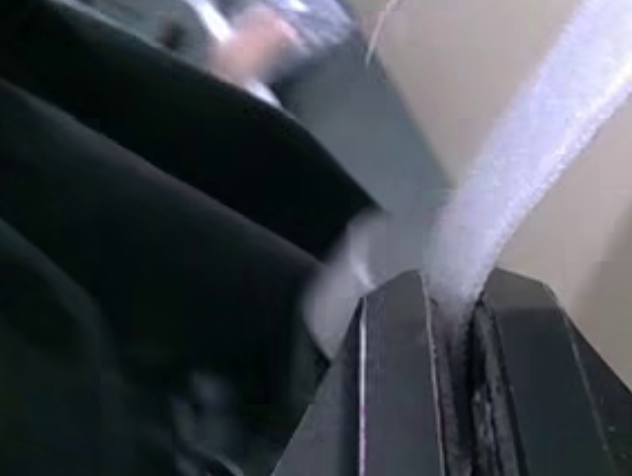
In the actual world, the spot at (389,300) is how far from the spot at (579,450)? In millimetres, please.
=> Close to 25 millimetres.
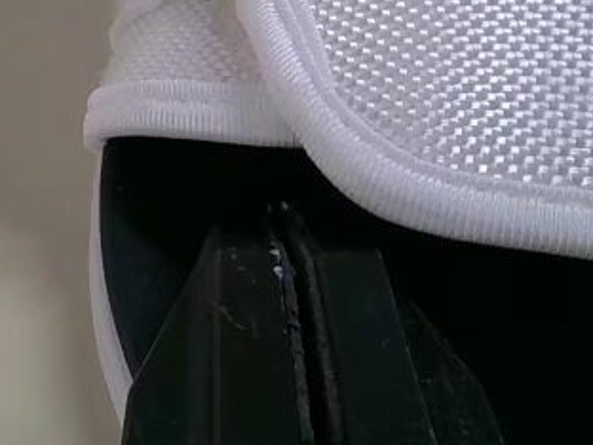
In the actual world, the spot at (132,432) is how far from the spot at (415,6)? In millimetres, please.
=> Close to 52 millimetres.
